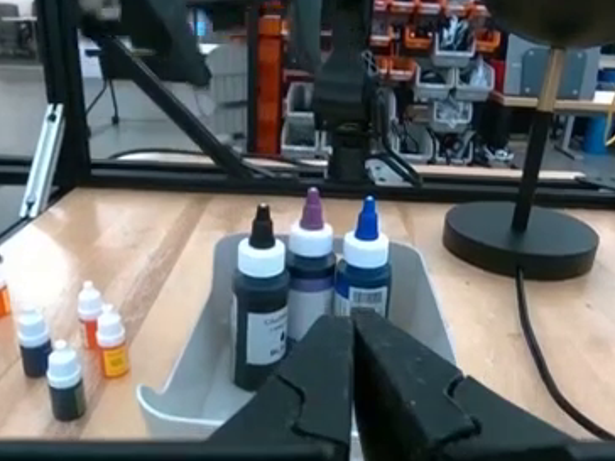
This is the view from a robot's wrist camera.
(1) How far from the camera would you say the spot at (83, 274) is? Roughly is fine. Reply in plain English.
Solution: I'd estimate 491 mm.
(2) I'd like to know the distance between the spot at (147, 325) and the spot at (478, 409). Roughly is fine. Reply in plain English.
Solution: That's roughly 384 mm.
(3) Could you figure out which of the spot at (478, 409) and the spot at (337, 222) is farther away? Reply in plain English.
Solution: The more distant is the spot at (337, 222).
(4) What is the true 3D distance from the spot at (83, 274) to the spot at (490, 71)? Roughly is fine. Reply in plain English.
Solution: It comes to 2028 mm.
